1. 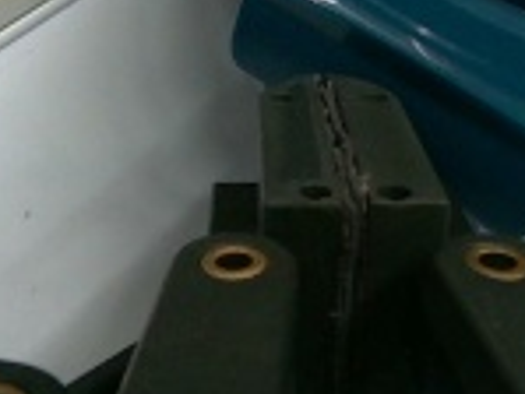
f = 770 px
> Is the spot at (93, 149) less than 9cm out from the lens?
nope
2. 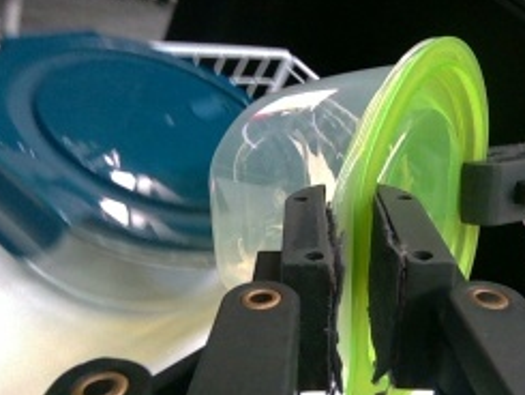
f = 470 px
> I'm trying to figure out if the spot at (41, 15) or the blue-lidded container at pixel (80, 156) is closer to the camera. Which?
blue-lidded container at pixel (80, 156)
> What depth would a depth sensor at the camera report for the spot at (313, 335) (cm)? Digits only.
8.0
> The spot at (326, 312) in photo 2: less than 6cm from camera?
nope
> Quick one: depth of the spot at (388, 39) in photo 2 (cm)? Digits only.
121.7
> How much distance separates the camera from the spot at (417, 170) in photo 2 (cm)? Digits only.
16.5
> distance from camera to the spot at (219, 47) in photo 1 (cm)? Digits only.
18.8
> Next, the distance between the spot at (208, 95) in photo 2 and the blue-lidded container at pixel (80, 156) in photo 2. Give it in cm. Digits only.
10.0
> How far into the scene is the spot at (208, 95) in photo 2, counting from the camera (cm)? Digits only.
26.5
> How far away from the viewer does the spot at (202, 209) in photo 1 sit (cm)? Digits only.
16.2
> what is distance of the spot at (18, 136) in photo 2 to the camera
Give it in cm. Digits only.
17.7
